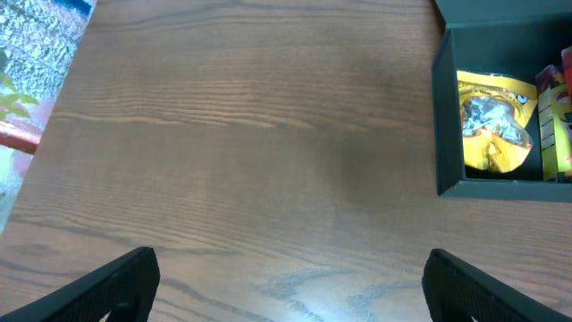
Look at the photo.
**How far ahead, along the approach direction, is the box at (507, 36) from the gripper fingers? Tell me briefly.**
28.7 centimeters more.

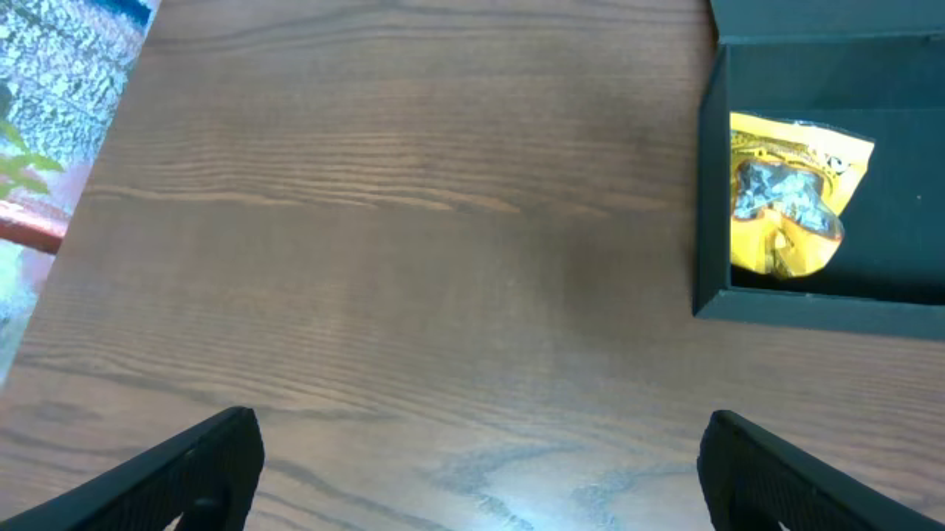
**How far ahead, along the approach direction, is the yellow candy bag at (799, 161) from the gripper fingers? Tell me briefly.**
25.5 centimeters more.

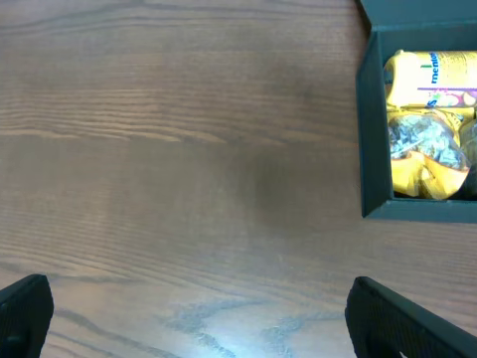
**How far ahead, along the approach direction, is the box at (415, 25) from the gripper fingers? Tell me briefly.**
28.2 centimeters more.

